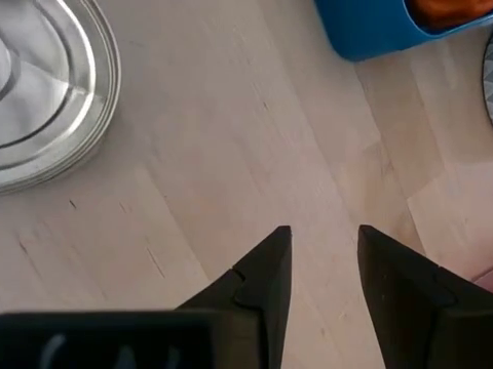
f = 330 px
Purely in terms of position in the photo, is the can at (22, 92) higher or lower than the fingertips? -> Higher
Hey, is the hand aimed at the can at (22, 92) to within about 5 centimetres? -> No
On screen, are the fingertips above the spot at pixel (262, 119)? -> No
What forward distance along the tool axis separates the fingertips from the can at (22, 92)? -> 46 millimetres
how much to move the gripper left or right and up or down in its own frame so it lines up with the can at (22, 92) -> 126 millimetres to the left, 43 millimetres up
